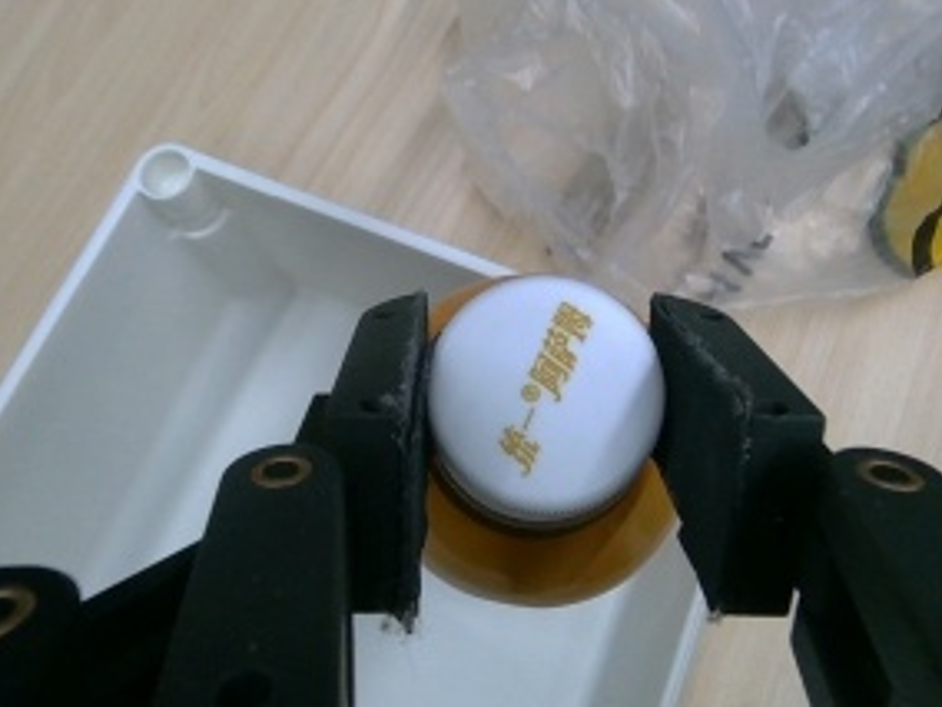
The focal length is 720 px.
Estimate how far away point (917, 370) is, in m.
0.268
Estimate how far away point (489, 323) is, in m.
0.092
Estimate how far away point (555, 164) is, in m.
0.247
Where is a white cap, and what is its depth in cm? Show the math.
Position in the image: (548, 376)
Edges: (545, 277), (545, 522)
Span in pixels = 522 − 277 = 245 px
Actual span ≈ 3.1 cm
Depth = focal length × actual span ÷ span in pixels = 720 × 3.1 ÷ 245 = 9.1 cm
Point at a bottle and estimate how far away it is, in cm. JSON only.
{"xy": [548, 499], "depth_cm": 8.7}
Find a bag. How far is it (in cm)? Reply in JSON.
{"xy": [744, 144], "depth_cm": 22.2}
